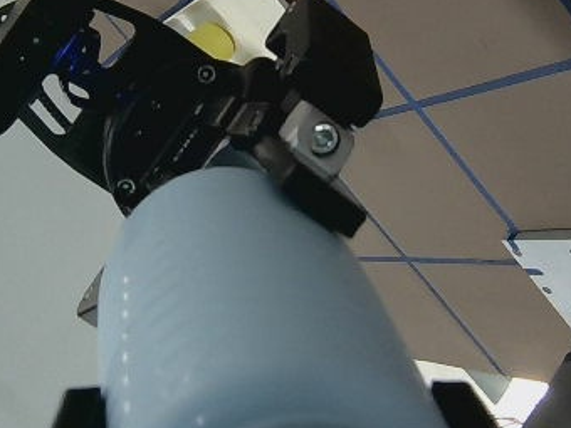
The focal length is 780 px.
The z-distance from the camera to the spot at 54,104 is 0.300 m.
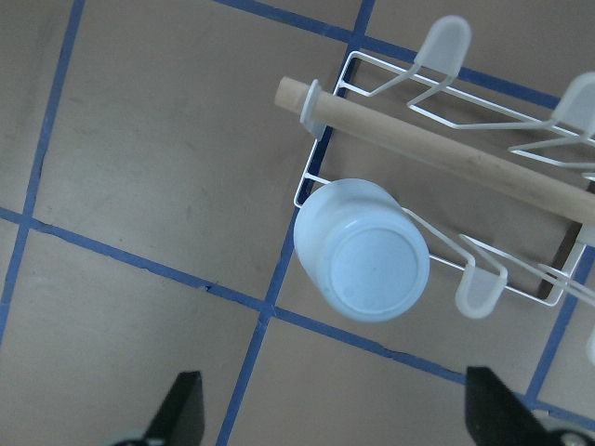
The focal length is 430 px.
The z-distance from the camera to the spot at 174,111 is 0.372 m.
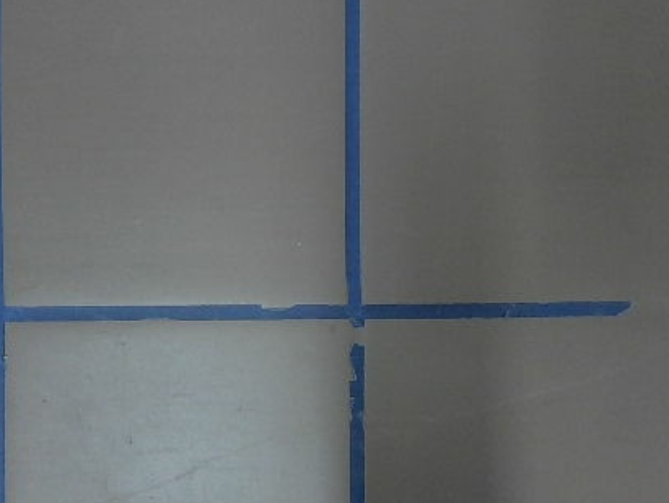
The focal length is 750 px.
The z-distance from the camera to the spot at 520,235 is 0.513 m.
